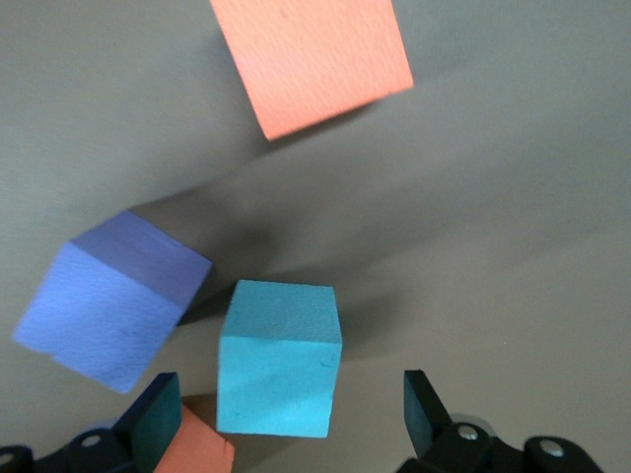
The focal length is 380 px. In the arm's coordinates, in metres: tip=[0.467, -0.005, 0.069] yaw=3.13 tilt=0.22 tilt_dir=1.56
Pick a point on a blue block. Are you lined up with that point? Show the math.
Blue block: pixel (281, 335)
Where the gripper would land: (294, 350)
Error right in the picture ≈ -0.006 m
Error up in the picture ≈ 0.006 m
Picture right, in the arm's axes = (cos(yaw), sin(yaw)) = (cos(3.13), sin(3.13)) = (-1.000, 0.012)
Picture up, in the arm's axes = (-sin(yaw), cos(yaw)) = (-0.012, -1.000)
Move = error right · picture right + error up · picture up = -0.006 · (-1.000, 0.012) + 0.006 · (-0.012, -1.000) = (0.006, -0.006) m
New position = tip + move = (0.467, -0.005) + (0.006, -0.006) = (0.473, -0.011) m
Distance to move = √(0.006² + (-0.006)²) = 0.008 m
Lined up (within 0.02 m)? 0.008 < 0.02, so yes
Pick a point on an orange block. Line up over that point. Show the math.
Orange block: pixel (318, 59)
Where the gripper would land: (294, 350)
Error right in the picture ≈ 0.014 m
Error up in the picture ≈ 0.126 m
Picture right, in the arm's axes = (cos(yaw), sin(yaw)) = (cos(3.13), sin(3.13)) = (-1.000, 0.012)
Picture up, in the arm's axes = (-sin(yaw), cos(yaw)) = (-0.012, -1.000)
Move = error right · picture right + error up · picture up = 0.014 · (-1.000, 0.012) + 0.126 · (-0.012, -1.000) = (-0.016, -0.126) m
New position = tip + move = (0.467, -0.005) + (-0.016, -0.126) = (0.451, -0.131) m
Distance to move = √((-0.016)² + (-0.126)²) = 0.127 m
Lined up before the move (within 0.02 m)? 0.127 ≥ 0.02, so no
